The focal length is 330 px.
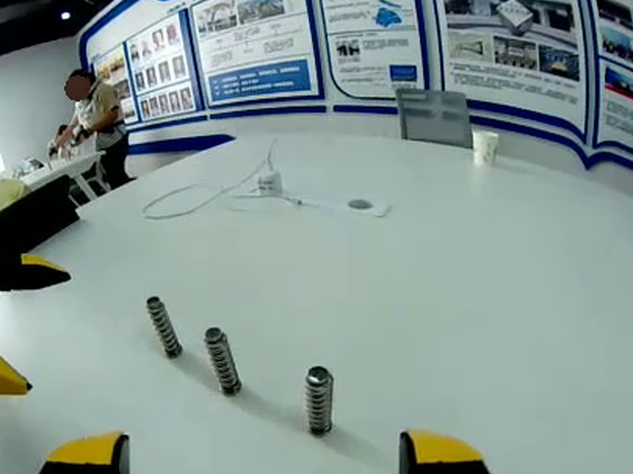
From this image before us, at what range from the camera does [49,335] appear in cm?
27.0

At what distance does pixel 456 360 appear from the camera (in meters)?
0.24

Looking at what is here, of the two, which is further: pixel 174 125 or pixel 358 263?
pixel 174 125

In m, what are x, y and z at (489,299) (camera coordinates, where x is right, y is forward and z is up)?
(0.179, 0.301, -0.057)

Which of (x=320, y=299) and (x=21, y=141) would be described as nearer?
(x=320, y=299)

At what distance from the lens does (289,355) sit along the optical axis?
0.25 meters

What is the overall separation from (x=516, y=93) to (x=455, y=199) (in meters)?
1.68

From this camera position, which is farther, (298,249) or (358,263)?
(298,249)

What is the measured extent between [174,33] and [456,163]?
3.02 m

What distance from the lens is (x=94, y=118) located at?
190.9 cm

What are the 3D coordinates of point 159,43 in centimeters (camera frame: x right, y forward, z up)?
(-148.3, 267.3, 206.5)

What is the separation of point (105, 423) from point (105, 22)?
4.54 metres

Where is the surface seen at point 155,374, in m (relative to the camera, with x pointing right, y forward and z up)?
(-0.131, 0.231, -0.112)

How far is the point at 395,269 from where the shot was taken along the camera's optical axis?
0.36 metres

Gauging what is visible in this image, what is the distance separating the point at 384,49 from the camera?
1891 mm

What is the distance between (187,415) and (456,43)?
7.216 feet

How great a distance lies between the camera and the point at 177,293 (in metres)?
0.34

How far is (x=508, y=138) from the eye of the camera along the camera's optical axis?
69.87 inches

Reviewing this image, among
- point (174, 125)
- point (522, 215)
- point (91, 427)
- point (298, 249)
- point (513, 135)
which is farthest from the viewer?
point (174, 125)

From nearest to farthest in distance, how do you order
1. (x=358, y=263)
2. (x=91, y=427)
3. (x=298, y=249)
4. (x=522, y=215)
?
1. (x=91, y=427)
2. (x=358, y=263)
3. (x=298, y=249)
4. (x=522, y=215)

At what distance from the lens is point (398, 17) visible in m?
1.73

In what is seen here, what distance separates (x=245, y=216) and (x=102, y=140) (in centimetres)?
224.1

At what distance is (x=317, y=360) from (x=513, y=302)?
212mm
